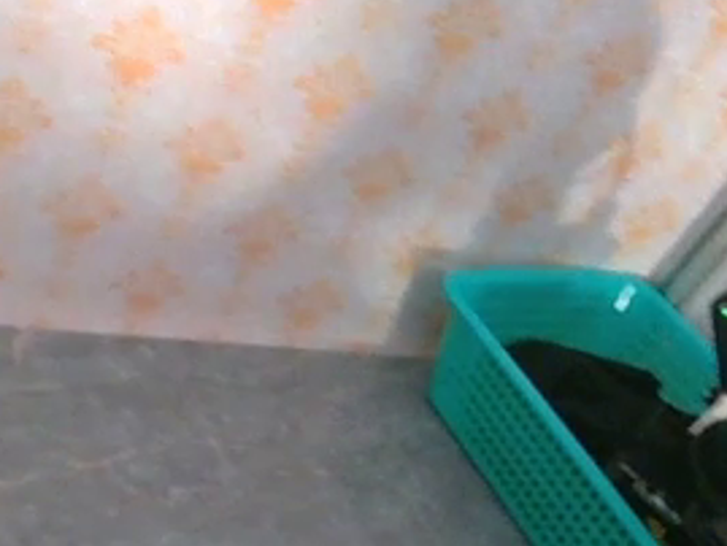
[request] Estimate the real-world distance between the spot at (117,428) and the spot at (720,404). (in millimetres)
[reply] 393mm
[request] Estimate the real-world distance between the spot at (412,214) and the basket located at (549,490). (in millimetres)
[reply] 233mm
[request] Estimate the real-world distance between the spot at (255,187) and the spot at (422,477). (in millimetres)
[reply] 255mm
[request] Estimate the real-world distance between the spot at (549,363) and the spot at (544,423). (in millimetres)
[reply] 124mm
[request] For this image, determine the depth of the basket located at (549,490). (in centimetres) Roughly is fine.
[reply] 78cm
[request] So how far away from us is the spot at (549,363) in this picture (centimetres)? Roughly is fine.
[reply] 89cm
